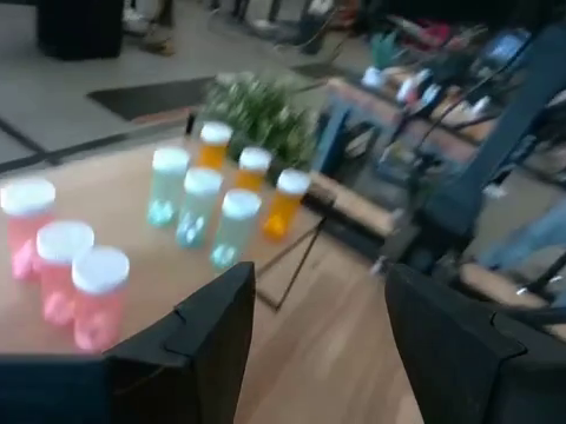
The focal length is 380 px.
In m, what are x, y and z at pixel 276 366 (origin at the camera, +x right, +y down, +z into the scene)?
(-0.007, 0.173, 0.423)

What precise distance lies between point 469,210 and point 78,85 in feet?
9.637

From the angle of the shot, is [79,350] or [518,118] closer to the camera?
[79,350]

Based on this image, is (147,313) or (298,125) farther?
(298,125)

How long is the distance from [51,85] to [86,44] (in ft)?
1.961

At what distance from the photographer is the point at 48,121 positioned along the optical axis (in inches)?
88.87

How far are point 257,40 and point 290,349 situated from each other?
5551mm

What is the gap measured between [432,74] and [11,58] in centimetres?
286.3

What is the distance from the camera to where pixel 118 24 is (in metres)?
3.133

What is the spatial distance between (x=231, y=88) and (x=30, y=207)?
36.5 cm

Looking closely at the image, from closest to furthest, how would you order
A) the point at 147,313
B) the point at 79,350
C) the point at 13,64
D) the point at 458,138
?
the point at 79,350
the point at 147,313
the point at 458,138
the point at 13,64

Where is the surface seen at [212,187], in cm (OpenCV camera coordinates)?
(-5.2, -1.8, 28.6)

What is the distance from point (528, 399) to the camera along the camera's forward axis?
5.4cm

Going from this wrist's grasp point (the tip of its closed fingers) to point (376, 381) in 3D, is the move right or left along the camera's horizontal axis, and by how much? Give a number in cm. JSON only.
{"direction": "right", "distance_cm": 9.9}

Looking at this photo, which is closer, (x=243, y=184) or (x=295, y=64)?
(x=243, y=184)

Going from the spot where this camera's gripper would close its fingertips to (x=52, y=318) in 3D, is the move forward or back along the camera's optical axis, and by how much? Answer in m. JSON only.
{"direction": "forward", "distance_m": 0.116}

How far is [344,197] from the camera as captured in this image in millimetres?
798

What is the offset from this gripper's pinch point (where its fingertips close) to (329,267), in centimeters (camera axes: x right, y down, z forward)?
(6.0, 6.8, 48.6)

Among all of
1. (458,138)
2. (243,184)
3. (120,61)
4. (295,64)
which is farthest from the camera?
(295,64)

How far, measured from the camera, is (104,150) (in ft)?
7.277

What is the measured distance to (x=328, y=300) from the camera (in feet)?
1.756

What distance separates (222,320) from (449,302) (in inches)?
1.85

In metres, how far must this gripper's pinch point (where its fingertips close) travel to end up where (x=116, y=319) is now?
0.158

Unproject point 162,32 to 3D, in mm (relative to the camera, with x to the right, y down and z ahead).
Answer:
(-1282, -1908, 4078)

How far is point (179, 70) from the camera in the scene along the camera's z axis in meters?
3.644

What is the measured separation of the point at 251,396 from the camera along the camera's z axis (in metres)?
0.387

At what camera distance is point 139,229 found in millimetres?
318
